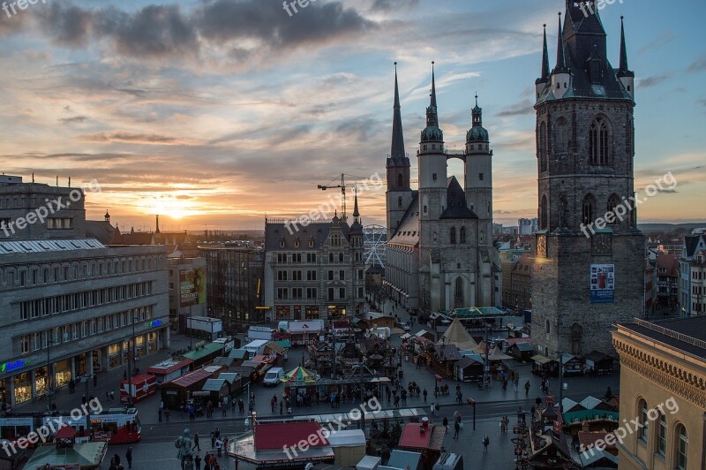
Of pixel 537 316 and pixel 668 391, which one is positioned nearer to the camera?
pixel 668 391

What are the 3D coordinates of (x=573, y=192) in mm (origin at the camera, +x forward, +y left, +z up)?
(50719, -18735, 3642)

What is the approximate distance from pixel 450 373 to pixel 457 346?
415 centimetres

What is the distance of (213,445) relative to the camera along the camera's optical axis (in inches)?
1247

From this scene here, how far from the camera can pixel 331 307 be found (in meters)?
74.9

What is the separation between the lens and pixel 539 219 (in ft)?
178

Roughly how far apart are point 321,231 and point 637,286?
39004 millimetres

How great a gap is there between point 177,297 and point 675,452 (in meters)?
60.3

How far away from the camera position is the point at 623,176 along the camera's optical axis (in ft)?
169

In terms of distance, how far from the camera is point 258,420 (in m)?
33.5

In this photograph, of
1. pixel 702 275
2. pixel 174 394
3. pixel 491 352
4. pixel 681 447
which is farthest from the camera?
pixel 702 275

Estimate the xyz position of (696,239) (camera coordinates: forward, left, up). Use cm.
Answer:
(7869, -4538, -64)

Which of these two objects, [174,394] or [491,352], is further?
[491,352]

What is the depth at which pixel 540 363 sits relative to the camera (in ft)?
157

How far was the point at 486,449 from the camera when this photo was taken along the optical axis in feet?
101

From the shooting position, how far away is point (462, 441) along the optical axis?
1277 inches

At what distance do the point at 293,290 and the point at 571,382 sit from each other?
1514 inches

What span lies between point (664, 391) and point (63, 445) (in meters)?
25.1

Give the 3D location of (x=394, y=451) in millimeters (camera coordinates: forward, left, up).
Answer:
(27125, -1867, -9859)

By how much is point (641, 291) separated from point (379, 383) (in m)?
25.0

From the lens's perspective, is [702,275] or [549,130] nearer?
[549,130]

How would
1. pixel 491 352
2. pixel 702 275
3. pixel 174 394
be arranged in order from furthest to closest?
pixel 702 275
pixel 491 352
pixel 174 394

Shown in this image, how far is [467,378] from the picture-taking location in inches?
1821
